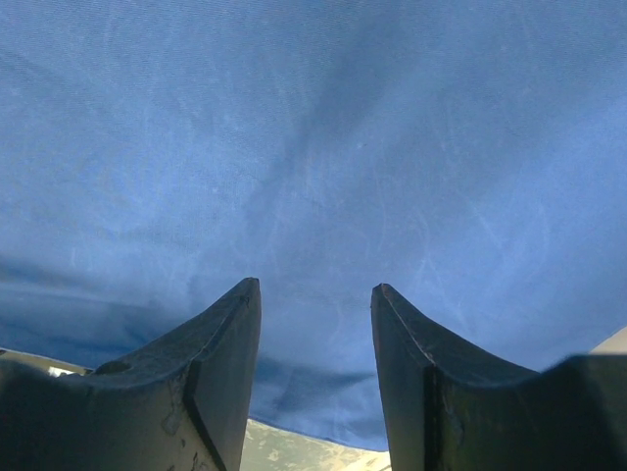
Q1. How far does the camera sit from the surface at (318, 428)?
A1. The depth of the surface at (318, 428) is 31.4 cm.

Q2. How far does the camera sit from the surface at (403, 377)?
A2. The depth of the surface at (403, 377) is 9.0 cm.

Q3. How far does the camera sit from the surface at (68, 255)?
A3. The depth of the surface at (68, 255) is 24.2 cm.

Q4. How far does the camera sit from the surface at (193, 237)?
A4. The depth of the surface at (193, 237) is 23.6 cm.

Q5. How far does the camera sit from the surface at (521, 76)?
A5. The depth of the surface at (521, 76) is 17.9 cm.

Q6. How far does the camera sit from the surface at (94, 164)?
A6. The depth of the surface at (94, 164) is 20.5 cm.

